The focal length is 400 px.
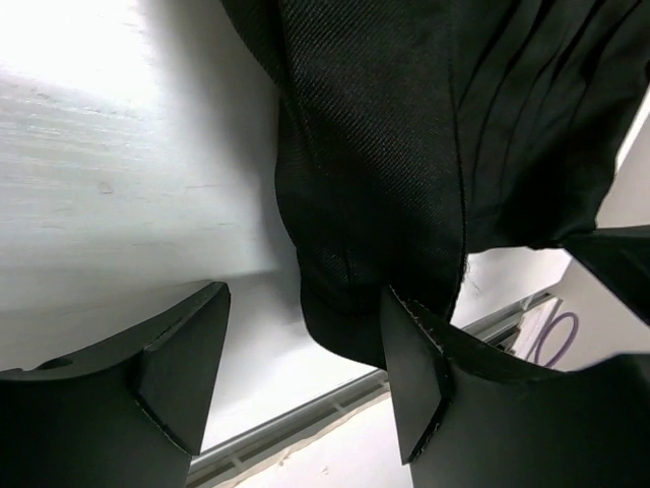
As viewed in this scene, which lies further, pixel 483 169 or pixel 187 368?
pixel 483 169

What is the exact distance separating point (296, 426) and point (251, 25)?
22.7cm

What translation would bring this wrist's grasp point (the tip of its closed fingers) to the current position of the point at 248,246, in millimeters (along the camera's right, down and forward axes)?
(-21, -17, 1)

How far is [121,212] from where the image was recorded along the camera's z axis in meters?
0.112

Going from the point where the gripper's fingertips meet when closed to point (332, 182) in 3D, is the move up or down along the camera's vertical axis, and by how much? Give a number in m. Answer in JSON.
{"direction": "up", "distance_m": 0.037}

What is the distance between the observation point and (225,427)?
0.194 meters

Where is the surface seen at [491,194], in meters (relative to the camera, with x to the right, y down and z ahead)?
(0.121, -0.037, 0.276)

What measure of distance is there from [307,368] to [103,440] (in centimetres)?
16.3

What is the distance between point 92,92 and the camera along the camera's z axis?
95 millimetres

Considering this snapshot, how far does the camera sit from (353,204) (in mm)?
128

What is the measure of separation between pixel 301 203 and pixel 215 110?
0.040m

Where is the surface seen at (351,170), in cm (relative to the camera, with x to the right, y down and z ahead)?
(1.0, -2.3, 11.9)

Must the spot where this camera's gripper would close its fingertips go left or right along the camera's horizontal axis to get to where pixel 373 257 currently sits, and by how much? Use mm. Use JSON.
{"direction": "right", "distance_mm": 25}

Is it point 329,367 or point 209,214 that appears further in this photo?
point 329,367

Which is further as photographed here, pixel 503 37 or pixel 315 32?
pixel 503 37

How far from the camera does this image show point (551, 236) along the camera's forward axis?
293 millimetres

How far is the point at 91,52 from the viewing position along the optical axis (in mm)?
91

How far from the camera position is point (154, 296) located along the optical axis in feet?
0.435

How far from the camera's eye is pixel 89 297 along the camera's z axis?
0.117 m

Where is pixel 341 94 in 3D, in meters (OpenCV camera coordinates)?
(0.006, -0.040, 0.103)

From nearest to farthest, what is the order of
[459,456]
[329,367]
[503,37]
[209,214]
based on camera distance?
[459,456], [209,214], [503,37], [329,367]

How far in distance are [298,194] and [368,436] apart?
0.270 m

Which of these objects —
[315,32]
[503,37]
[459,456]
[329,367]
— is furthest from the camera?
[329,367]

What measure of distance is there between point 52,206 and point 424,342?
0.097 metres

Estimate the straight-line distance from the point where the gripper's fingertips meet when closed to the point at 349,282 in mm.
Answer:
18

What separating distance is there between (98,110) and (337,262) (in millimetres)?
88

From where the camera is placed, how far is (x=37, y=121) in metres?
0.090
